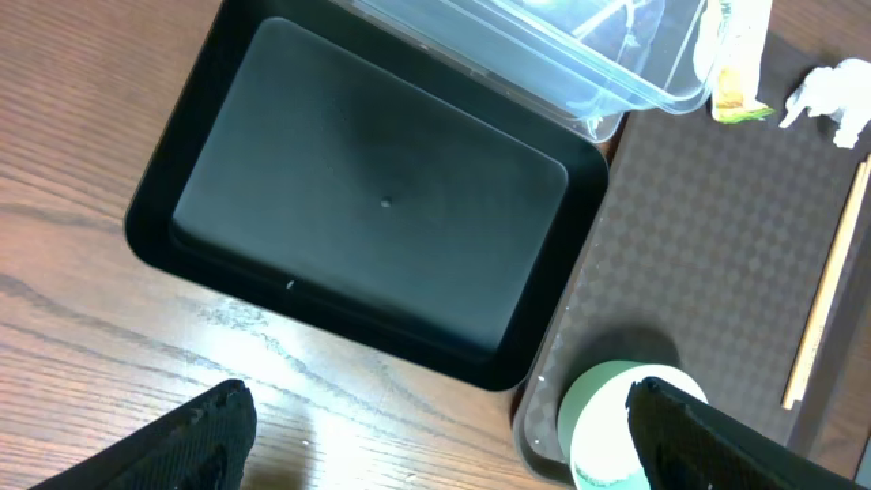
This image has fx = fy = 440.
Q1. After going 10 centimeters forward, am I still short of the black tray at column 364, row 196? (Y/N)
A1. Y

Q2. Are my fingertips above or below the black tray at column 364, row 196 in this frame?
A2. Below

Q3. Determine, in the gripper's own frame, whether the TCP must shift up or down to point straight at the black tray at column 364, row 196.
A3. Down

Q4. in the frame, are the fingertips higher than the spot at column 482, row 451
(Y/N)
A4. Y

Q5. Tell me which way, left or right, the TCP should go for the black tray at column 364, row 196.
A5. Left

